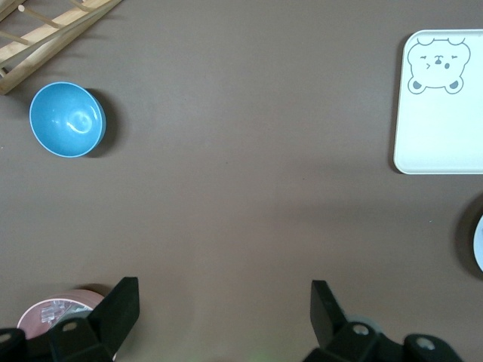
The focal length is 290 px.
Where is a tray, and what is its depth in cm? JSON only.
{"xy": [440, 111], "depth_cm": 56.2}
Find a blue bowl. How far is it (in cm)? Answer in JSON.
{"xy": [68, 118], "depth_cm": 56.1}
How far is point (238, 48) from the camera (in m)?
0.55
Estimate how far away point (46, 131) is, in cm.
54.3
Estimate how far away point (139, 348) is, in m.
0.67
